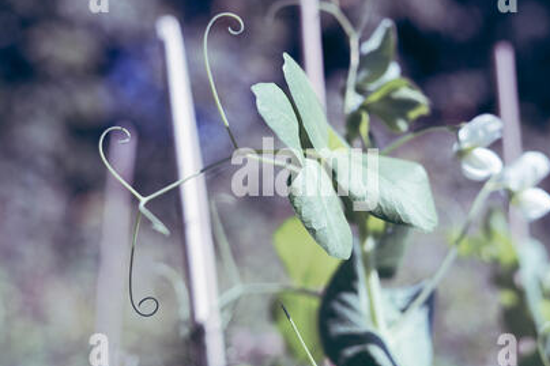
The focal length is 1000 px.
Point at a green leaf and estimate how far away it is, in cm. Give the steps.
Pixel: (302, 275)
Opposite edges: (298, 219), (305, 362)
Size in pixels = √((305 - 298)² + (362 - 219)²) = 143 px
Real size ≈ 8.2 cm
Depth = focal length × real size / size in pixels = 1000 × 8.2 / 143 = 57.3 cm
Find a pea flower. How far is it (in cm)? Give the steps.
Pixel: (527, 184)
Opposite edges: (524, 153), (534, 219)
Size in pixels = √((534 - 524)² + (219 - 153)²) = 67 px
Real size ≈ 3.3 cm
Depth = focal length × real size / size in pixels = 1000 × 3.3 / 67 = 49.3 cm
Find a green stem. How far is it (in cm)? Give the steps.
Pixel: (451, 251)
Opposite edges: (396, 324), (492, 180)
Size in pixels = √((492 - 396)² + (324 - 180)²) = 173 px
Real size ≈ 8.9 cm
Depth = focal length × real size / size in pixels = 1000 × 8.9 / 173 = 51.4 cm
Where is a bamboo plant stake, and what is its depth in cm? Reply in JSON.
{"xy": [195, 208], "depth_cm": 52.1}
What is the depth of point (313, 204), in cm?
39.4
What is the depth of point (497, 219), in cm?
60.3
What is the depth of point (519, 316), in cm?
59.2
